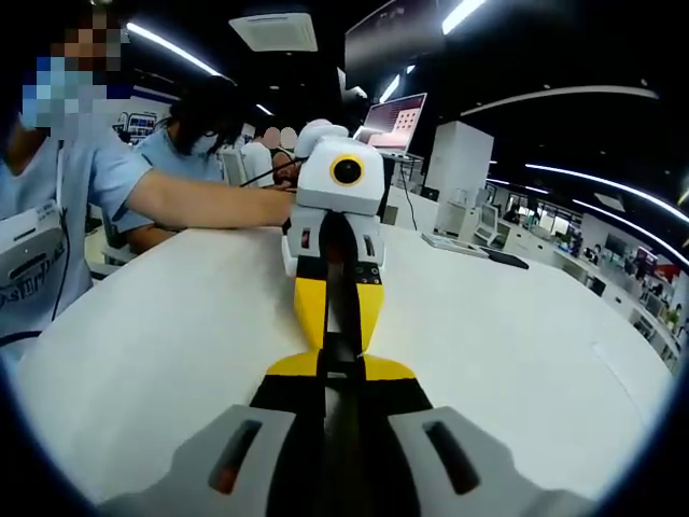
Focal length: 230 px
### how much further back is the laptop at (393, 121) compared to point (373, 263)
About 496 millimetres further away.

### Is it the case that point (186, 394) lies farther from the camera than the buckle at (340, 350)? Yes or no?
no

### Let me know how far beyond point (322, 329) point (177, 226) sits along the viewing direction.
136 millimetres more distance.

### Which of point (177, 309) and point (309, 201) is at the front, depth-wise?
Looks like point (177, 309).

